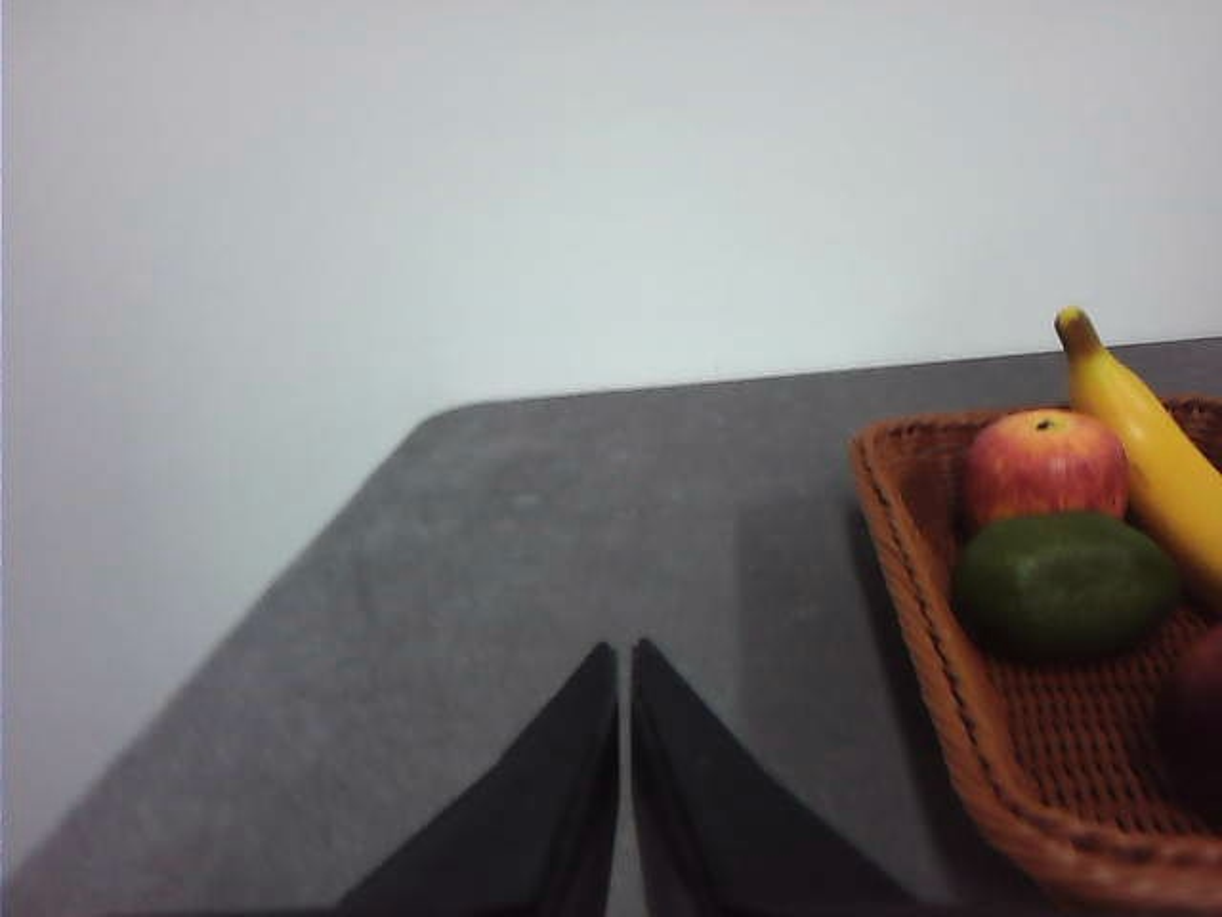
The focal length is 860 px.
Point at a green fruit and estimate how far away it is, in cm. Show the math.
Pixel: (1058, 587)
Edge pixels: (1066, 512), (1066, 660)
Span in pixels = 660 - 512 = 148 px
Real span ~ 5.6 cm
Distance = focal length * real span / span in pixels = 860 * 5.6 / 148 = 32.5 cm
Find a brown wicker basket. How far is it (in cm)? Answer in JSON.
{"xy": [1051, 753], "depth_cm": 30.1}
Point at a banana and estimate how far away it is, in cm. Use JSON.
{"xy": [1173, 478], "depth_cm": 37.3}
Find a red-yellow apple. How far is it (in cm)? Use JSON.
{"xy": [1051, 459], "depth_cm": 37.2}
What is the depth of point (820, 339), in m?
0.725
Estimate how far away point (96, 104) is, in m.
0.687
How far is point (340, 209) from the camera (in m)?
0.707
